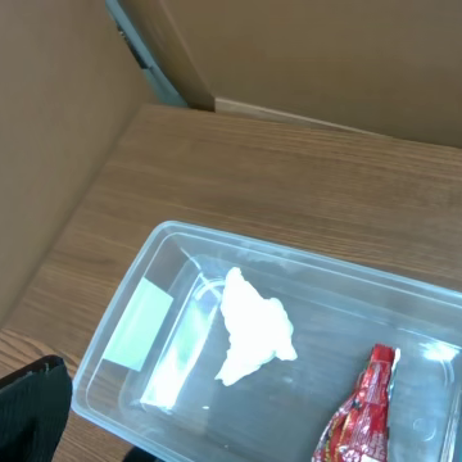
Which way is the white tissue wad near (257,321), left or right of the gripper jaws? Left
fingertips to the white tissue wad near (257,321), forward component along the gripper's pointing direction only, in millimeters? 246 millimeters
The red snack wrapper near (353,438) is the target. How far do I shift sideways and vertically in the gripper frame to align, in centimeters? Right: 7.0 centimeters and down: 23.3 centimeters
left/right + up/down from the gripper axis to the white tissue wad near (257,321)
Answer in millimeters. Left: 12 millimeters and down: 176 millimeters
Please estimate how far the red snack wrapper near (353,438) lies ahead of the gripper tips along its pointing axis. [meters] 0.164 meters
